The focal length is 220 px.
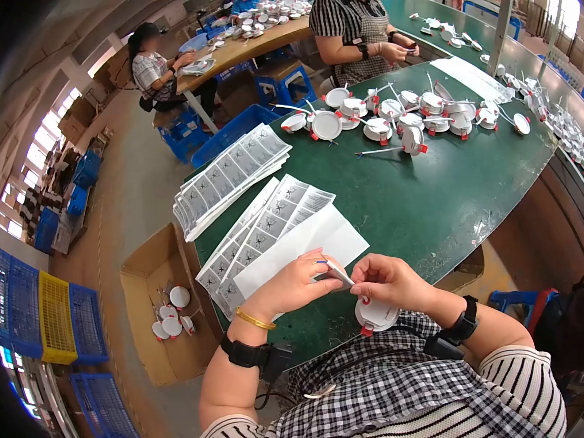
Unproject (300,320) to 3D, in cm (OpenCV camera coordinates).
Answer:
(1.2, 18.6, 38.3)

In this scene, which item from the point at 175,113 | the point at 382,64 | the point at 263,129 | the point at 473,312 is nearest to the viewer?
the point at 473,312

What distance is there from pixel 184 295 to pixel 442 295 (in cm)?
73.1

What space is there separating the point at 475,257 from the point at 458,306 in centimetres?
81.1

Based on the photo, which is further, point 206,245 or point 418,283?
point 206,245

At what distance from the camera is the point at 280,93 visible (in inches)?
54.98

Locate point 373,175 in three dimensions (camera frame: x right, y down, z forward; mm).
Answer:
(179, -97, 468)

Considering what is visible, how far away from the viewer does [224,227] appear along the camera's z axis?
49.6 cm

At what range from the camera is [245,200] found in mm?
507

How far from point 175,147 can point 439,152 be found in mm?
2195

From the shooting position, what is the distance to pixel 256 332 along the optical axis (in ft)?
0.919

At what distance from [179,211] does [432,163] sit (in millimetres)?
666

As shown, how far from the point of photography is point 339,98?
0.564 metres

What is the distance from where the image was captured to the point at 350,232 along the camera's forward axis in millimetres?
422

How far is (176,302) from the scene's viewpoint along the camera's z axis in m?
0.639

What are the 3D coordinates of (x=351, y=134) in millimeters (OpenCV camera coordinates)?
(150, -219, 535)

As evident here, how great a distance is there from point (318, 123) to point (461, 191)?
38.1 cm

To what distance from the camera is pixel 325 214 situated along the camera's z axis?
1.477 ft

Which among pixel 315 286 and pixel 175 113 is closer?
pixel 315 286

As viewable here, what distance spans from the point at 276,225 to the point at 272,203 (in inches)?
2.05

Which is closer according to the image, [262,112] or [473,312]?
[473,312]

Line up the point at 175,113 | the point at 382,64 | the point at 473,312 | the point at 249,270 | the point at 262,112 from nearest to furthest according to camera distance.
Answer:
1. the point at 473,312
2. the point at 249,270
3. the point at 382,64
4. the point at 262,112
5. the point at 175,113

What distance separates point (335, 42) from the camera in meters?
0.657
